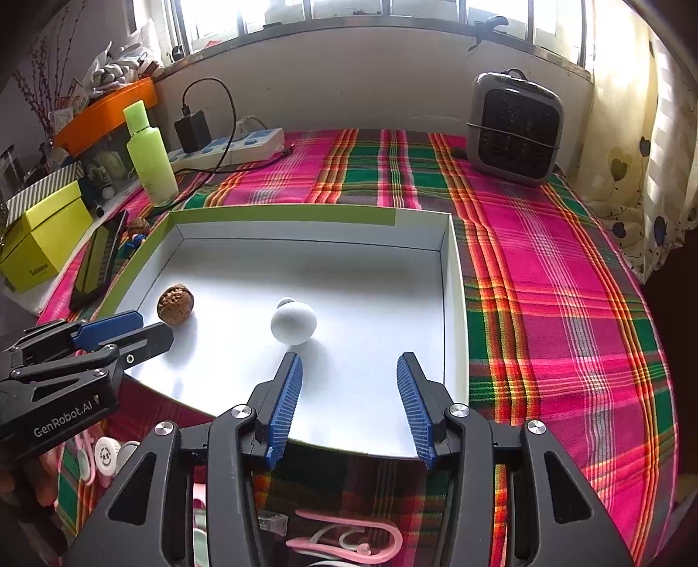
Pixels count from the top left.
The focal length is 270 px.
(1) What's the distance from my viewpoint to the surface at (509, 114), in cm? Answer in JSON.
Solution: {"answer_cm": 20.6}
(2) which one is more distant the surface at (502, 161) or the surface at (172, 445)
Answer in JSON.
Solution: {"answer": "surface at (502, 161)"}
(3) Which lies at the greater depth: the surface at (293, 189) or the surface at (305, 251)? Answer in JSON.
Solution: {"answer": "surface at (293, 189)"}
